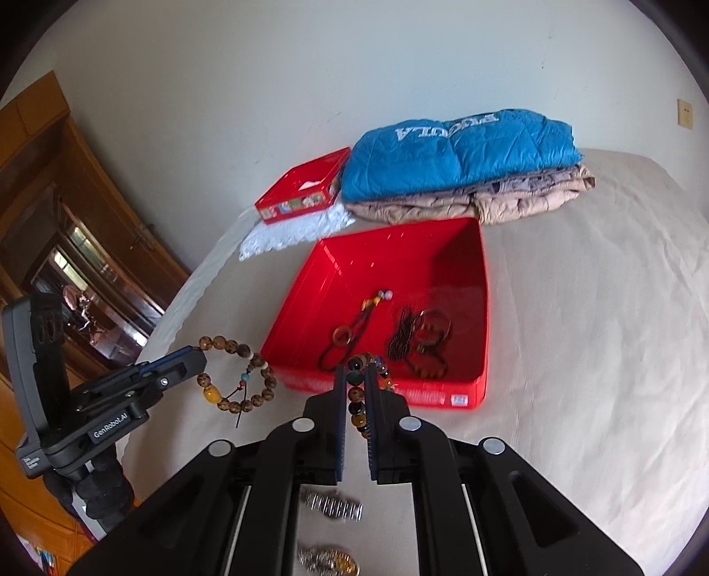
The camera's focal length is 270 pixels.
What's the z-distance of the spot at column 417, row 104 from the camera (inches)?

21.5 in

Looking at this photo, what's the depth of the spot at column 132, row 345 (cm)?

339.4 cm

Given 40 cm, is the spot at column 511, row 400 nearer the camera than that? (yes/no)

Yes

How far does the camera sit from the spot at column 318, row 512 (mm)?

220 mm

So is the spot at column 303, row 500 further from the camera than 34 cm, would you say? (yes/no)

No

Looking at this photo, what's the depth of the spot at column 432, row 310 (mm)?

333 mm

